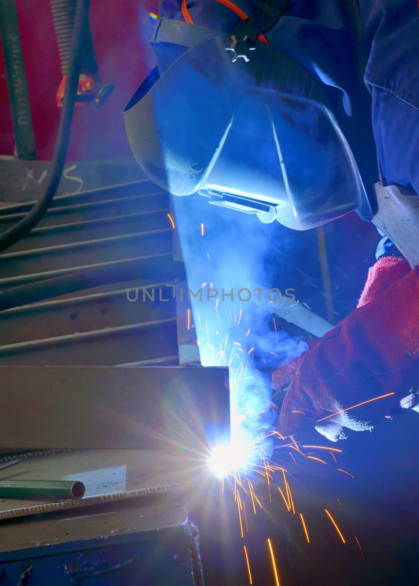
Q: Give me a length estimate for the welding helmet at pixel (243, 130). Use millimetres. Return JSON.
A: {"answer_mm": 310}
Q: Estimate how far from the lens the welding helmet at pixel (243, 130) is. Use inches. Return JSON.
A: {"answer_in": 26.7}
